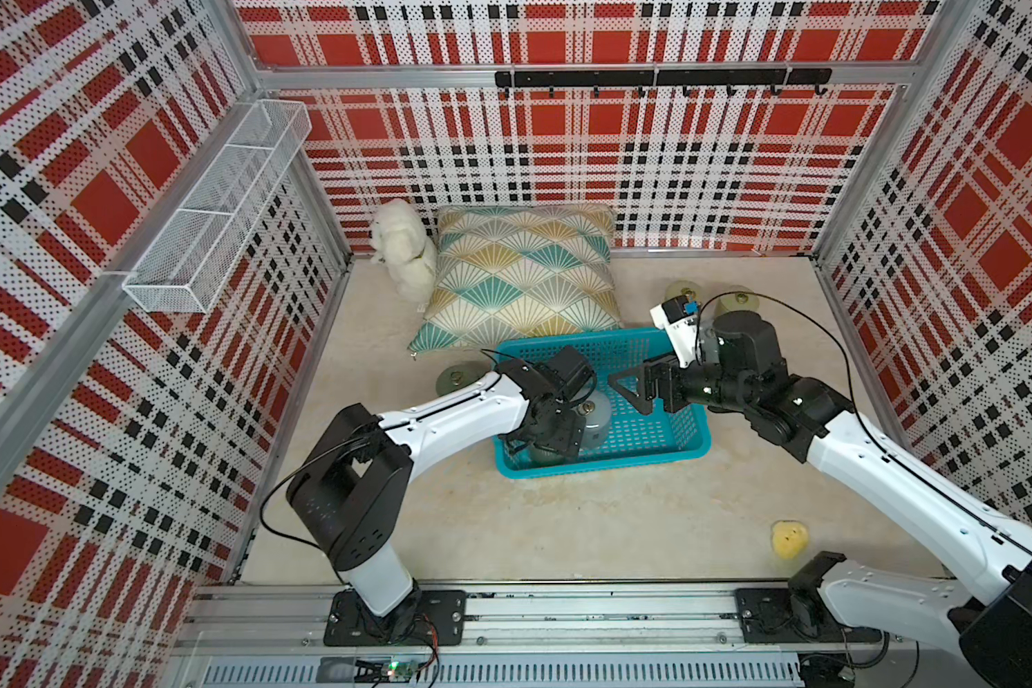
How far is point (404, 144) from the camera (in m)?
1.049
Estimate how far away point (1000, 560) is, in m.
0.410
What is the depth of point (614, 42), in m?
0.890
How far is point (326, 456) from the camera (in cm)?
47.3
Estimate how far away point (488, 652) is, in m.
0.733
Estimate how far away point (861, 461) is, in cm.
49.0
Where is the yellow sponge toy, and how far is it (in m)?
(788, 537), 0.801 m
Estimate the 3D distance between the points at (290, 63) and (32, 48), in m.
0.399
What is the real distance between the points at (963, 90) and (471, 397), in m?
0.940
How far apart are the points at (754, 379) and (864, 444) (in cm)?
12.1
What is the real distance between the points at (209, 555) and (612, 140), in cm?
102.8
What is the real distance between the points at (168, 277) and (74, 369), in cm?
16.7
